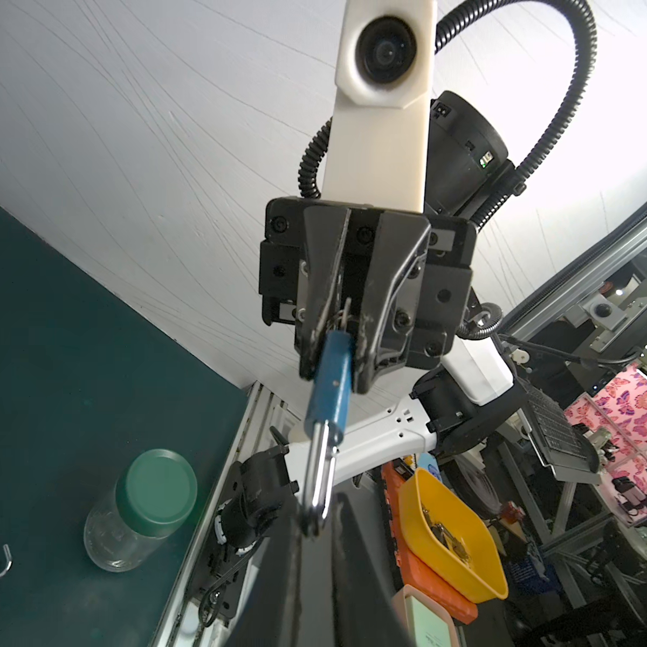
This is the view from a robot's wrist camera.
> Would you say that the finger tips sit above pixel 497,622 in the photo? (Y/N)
Y.
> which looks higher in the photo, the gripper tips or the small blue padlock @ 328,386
The small blue padlock @ 328,386.
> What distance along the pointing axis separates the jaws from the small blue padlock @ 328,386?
1.8 centimeters.
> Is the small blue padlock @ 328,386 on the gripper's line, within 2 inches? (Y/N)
Y.
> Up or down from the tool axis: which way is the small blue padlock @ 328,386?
Up.
